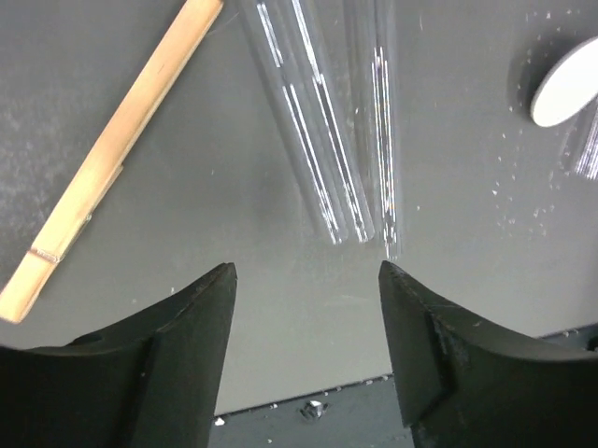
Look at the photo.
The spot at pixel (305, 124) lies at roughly 19.1 centimetres from the camera.
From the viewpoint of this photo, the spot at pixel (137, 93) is 15.6 centimetres away.
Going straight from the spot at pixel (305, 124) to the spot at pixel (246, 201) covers 5.1 centimetres.
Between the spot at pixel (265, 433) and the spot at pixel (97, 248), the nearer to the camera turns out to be the spot at pixel (97, 248).
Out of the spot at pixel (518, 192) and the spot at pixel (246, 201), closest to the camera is the spot at pixel (246, 201).
